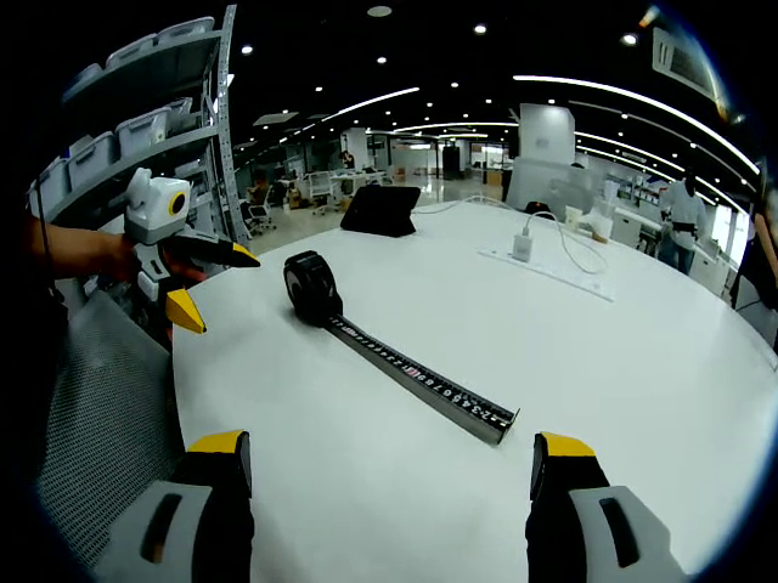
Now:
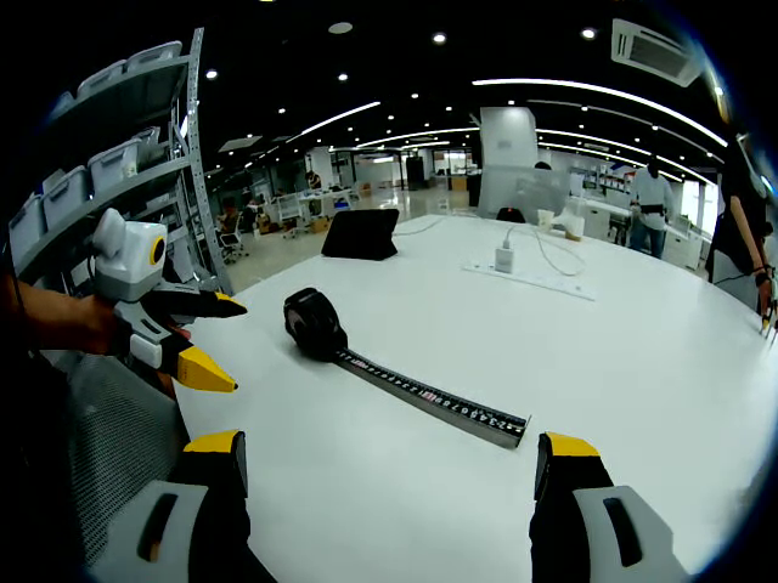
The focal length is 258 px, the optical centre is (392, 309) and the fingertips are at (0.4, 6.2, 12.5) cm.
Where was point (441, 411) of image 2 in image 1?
[423, 390]
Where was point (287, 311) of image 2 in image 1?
[286, 272]
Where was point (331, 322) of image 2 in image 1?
[326, 286]
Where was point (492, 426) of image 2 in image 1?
[474, 415]
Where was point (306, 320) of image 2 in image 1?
[303, 282]
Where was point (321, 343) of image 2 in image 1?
[315, 307]
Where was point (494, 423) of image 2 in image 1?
[477, 411]
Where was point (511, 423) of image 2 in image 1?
[496, 415]
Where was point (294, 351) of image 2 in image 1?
[290, 314]
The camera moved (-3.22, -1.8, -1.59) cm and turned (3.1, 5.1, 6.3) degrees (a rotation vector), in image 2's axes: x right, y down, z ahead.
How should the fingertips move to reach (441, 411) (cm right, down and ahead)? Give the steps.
Match in image 1: (423, 390)
Lens distortion: too large to triangulate
Estimated depth ≈ 23.0 cm
Right of the camera ≈ 4.7 cm
Down from the camera ≈ 9.7 cm
From the fingertips = (right, down, depth) − fingertips = (4.7, 9.7, 23.0) − (0.4, 6.2, 12.5) = (4.3, 3.5, 10.5) cm
Is that point where the fingertips would close? no
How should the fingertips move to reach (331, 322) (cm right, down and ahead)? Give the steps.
Match in image 1: (326, 286)
Lens distortion: small
Corrected for the turn = (326, 286) rotated by (-3.1, -5.1, -6.3) degrees = (300, 308)
Shift in x = 300 − 331 = -31 px
Pixels from centre = 300 − 392 = -92 px
Depth = (focal length × move right − pixels from centre × move ahead) ÷ shift = (258 × (-3.22) − (-92) × (-1.59)) ÷ (-31) = (-830.76 − 146.28) ÷ (-31) = -977.04 ÷ (-31) = 31.5 cm
Right of the camera ≈ -7.6 cm
Down from the camera ≈ 1.6 cm
From the fingertips = (right, down, depth) − fingertips = (-7.6, 1.6, 31.5) − (0.4, 6.2, 12.5) = (-8.0, -4.6, 19.0) cm
Is that point where the fingertips would close? no
